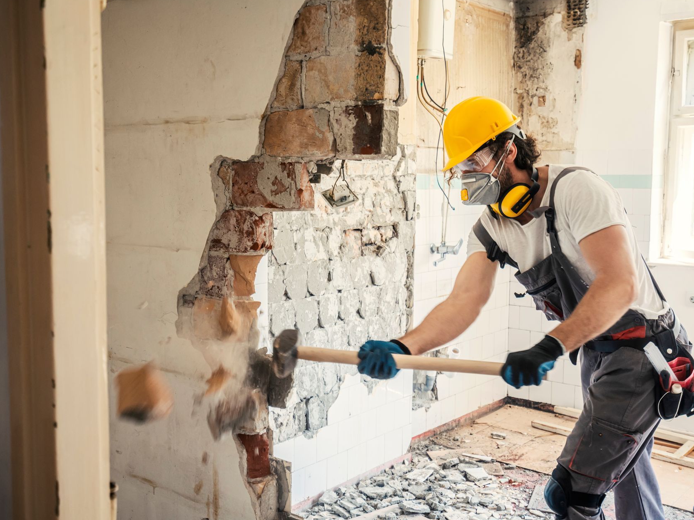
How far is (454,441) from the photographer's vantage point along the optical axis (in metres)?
4.38

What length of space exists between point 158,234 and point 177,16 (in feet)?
2.25

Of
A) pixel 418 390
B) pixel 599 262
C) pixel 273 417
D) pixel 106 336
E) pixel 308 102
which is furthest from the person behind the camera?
pixel 418 390

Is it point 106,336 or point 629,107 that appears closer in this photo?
point 106,336

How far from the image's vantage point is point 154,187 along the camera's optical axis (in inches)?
82.3

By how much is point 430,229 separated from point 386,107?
8.49 feet

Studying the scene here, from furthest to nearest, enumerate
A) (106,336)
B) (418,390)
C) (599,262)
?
(418,390), (599,262), (106,336)

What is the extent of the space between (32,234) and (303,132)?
1.22m

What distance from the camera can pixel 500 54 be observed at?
4852 millimetres

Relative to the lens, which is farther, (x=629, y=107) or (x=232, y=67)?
(x=629, y=107)

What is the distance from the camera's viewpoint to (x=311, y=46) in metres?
1.74

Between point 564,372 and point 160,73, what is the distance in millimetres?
3840

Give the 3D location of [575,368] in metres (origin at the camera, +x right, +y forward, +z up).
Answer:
(1.70, 4.76, -0.81)

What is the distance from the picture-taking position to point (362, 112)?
5.54ft

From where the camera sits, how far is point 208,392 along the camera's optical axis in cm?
202

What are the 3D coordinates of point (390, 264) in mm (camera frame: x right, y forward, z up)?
(252, 3694, -27)

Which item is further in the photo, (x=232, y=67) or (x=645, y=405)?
(x=645, y=405)

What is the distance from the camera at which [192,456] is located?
210 centimetres

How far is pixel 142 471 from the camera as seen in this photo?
2233 millimetres

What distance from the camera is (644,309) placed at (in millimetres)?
2321

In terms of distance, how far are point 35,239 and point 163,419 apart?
1609 mm

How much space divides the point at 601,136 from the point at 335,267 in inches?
94.7

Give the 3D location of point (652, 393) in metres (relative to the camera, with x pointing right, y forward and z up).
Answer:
(1.10, 2.31, -0.48)
